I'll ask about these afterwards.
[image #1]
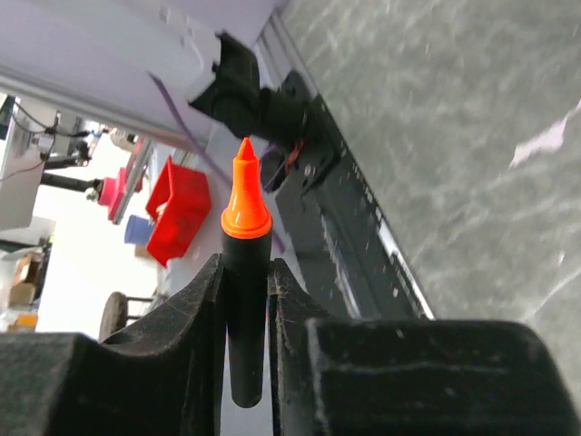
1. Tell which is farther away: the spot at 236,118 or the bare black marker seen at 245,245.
the spot at 236,118
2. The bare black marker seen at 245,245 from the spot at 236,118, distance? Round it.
roughly 33 centimetres
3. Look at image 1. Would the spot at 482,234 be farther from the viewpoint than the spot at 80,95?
nope
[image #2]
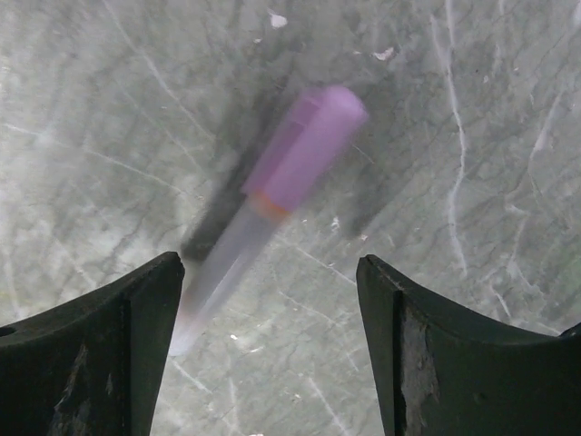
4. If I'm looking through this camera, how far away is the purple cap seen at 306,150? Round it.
roughly 14 centimetres
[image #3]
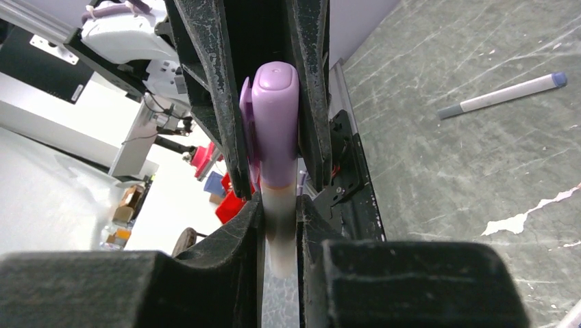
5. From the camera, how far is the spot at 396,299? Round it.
roughly 3 centimetres
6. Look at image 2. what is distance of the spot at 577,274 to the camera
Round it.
roughly 19 centimetres
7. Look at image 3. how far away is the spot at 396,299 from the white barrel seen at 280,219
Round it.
roughly 9 centimetres
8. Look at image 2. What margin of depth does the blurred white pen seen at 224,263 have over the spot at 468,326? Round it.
roughly 8 centimetres
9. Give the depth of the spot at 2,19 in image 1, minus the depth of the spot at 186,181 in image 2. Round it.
42 centimetres
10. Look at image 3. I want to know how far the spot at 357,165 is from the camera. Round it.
roughly 46 centimetres
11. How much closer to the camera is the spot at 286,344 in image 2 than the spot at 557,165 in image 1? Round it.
6 centimetres
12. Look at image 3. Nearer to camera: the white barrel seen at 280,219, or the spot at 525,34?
the white barrel seen at 280,219
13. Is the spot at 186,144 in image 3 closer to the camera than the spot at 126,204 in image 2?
nope
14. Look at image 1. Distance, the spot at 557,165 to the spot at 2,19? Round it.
roughly 72 centimetres
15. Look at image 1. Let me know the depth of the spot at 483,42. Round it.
roughly 32 centimetres
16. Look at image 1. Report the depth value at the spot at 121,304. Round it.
roughly 181 centimetres
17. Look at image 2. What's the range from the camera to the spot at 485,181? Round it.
roughly 16 centimetres
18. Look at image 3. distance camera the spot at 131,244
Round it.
roughly 248 centimetres
